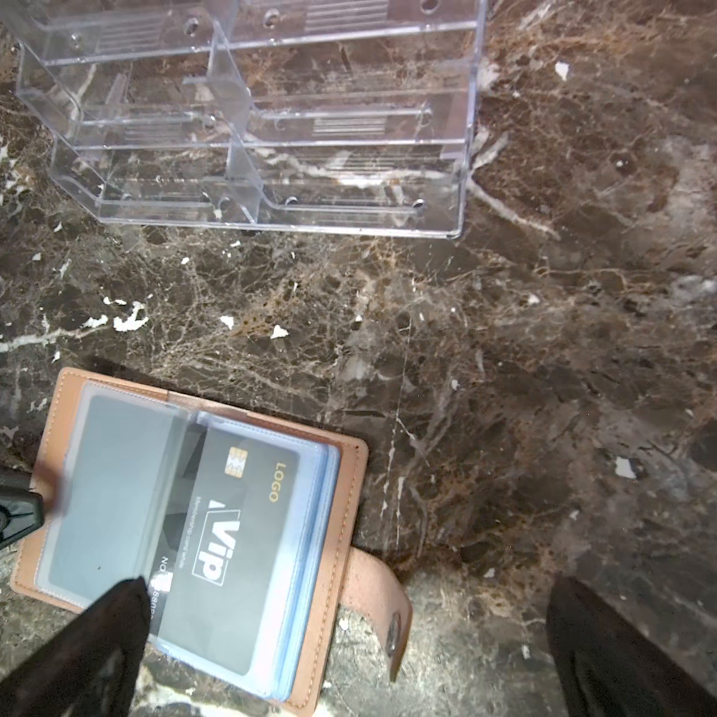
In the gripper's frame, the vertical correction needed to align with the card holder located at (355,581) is 2 in down.
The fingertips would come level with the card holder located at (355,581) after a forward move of 2 in.
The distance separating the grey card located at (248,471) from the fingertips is 4 in.
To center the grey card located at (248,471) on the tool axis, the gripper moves 2 in left and 1 in down.
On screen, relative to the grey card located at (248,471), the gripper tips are lower.
